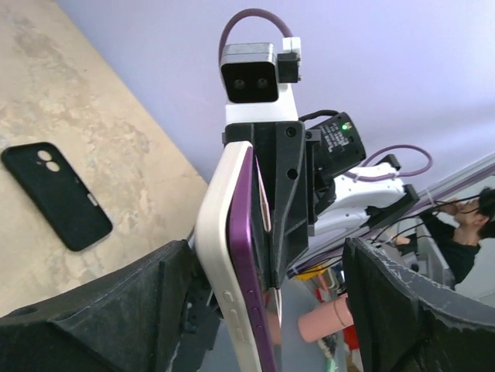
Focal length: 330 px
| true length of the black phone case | 15 centimeters |
